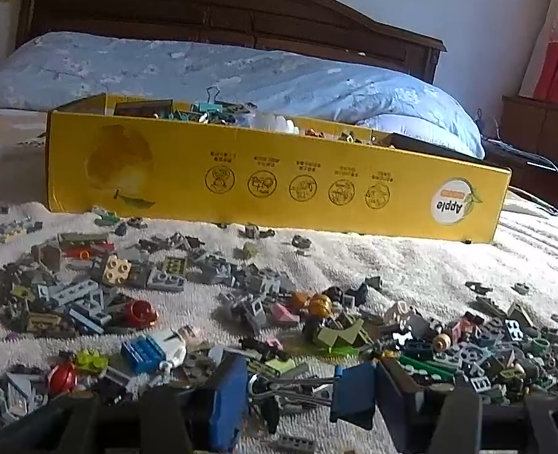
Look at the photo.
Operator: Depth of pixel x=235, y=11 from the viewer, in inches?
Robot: Approx. 79.0 inches
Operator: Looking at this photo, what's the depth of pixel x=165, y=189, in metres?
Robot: Approx. 0.414 metres
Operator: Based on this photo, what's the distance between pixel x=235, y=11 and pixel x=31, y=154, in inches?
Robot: Approx. 66.2 inches
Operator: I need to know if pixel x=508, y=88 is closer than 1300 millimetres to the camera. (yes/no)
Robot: No
